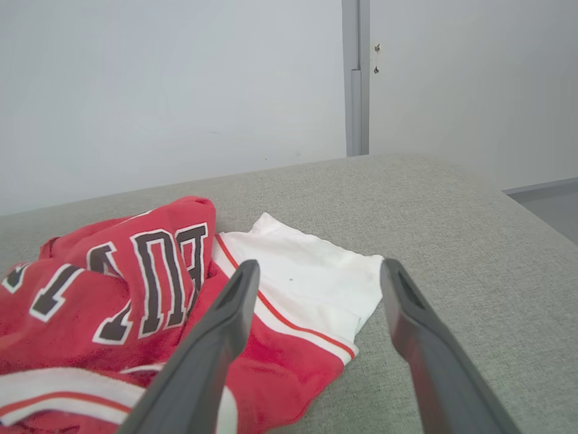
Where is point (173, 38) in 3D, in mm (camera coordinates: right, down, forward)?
(-182, -281, 475)

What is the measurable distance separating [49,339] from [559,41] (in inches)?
37.88

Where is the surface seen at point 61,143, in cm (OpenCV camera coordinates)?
(-38.6, -12.6, 52.4)

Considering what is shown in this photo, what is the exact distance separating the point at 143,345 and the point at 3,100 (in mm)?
543

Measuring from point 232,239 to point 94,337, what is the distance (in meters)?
0.122

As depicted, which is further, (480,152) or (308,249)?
(480,152)

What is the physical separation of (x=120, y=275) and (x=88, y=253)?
22 mm

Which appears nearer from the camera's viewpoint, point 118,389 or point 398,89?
point 118,389

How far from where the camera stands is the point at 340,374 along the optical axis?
6.86 inches

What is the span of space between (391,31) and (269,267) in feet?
1.767

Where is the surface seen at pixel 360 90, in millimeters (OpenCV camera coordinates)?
(142, -253, 584)

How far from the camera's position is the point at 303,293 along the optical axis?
217mm

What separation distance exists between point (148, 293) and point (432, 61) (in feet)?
2.167

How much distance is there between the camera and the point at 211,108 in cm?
53.7

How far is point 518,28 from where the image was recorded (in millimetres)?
573

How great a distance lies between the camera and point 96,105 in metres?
0.504

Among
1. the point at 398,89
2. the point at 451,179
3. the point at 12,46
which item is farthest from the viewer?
the point at 398,89

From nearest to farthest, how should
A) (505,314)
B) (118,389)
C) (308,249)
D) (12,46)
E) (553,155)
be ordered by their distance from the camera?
1. (118,389)
2. (505,314)
3. (308,249)
4. (12,46)
5. (553,155)

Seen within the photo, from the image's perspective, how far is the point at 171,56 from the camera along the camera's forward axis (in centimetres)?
48.7

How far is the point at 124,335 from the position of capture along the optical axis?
160 mm

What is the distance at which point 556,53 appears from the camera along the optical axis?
610 mm

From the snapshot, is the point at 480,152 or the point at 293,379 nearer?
the point at 293,379

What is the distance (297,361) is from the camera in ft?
0.565
